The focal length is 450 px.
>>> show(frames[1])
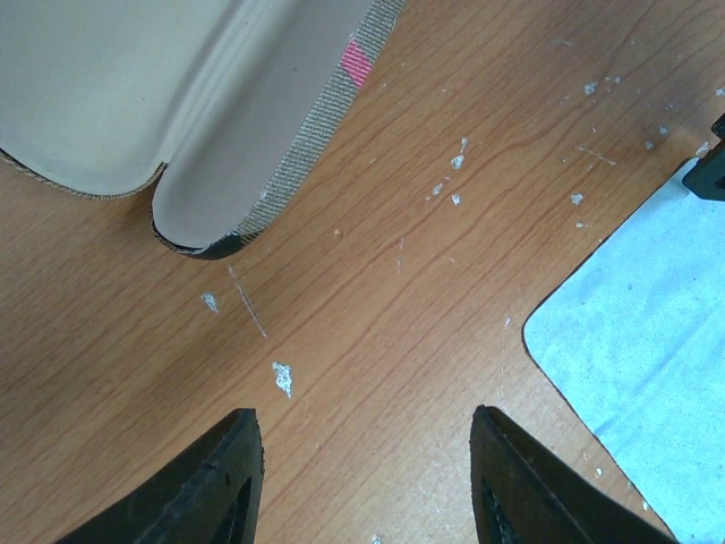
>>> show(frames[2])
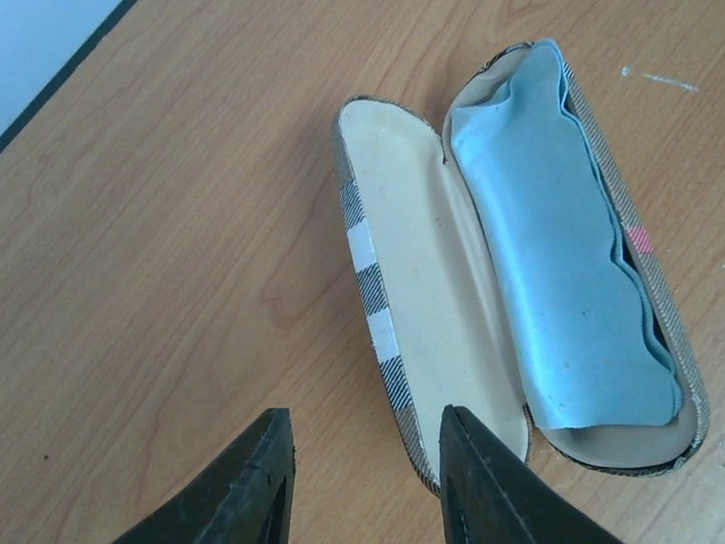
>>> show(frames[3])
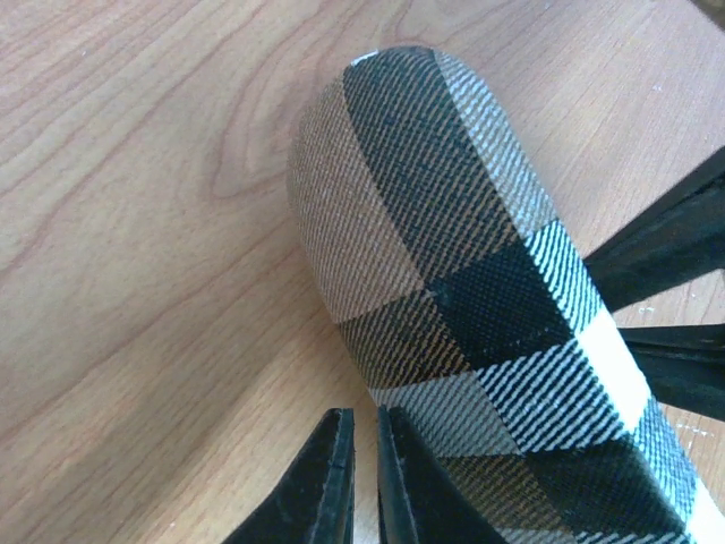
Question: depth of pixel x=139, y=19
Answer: ~5.1 inches

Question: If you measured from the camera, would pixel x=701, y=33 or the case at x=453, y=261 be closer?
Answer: The case at x=453, y=261

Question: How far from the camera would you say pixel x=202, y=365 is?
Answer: ~4.6 inches

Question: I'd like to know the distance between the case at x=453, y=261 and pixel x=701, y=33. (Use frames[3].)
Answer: ~13.2 inches

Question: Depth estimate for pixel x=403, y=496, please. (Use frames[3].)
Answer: ~2.4 inches

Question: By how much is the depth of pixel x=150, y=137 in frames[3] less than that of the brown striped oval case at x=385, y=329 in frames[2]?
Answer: 1.0 inches

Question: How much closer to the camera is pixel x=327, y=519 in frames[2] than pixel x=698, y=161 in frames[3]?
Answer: 2.6 inches

